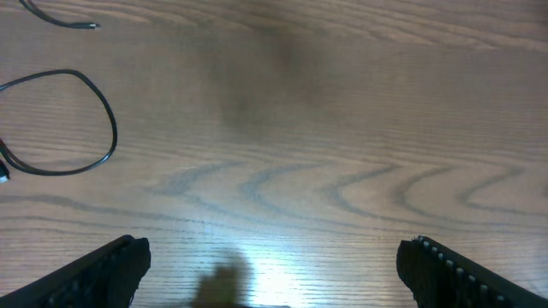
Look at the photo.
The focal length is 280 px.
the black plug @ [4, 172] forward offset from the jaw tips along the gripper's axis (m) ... 0.215
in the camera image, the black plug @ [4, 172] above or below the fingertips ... above
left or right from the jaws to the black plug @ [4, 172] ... left
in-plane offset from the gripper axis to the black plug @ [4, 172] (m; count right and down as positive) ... [-0.325, 0.093]
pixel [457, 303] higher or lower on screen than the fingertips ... lower
